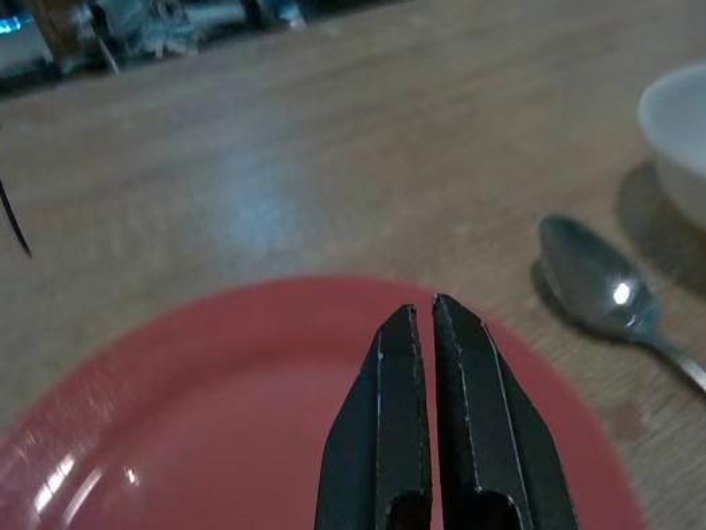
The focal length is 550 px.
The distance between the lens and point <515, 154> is 12 in.
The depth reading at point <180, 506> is 7 in.
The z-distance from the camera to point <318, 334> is 8 in.
